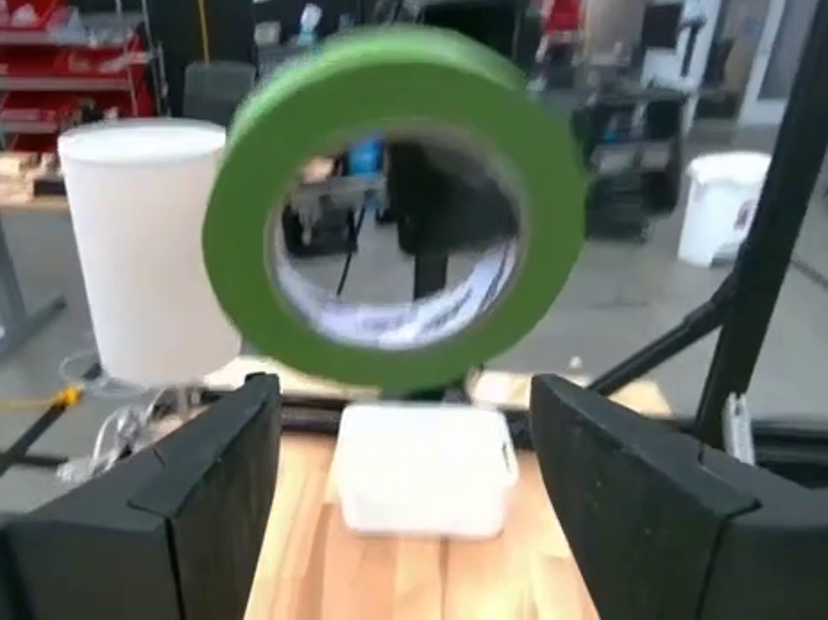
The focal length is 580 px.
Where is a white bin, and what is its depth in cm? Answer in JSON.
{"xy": [725, 174], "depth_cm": 337.6}
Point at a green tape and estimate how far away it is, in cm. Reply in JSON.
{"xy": [396, 81], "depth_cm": 15.2}
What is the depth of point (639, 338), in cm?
276.8
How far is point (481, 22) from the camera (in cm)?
24.9
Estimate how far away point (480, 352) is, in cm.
20.3
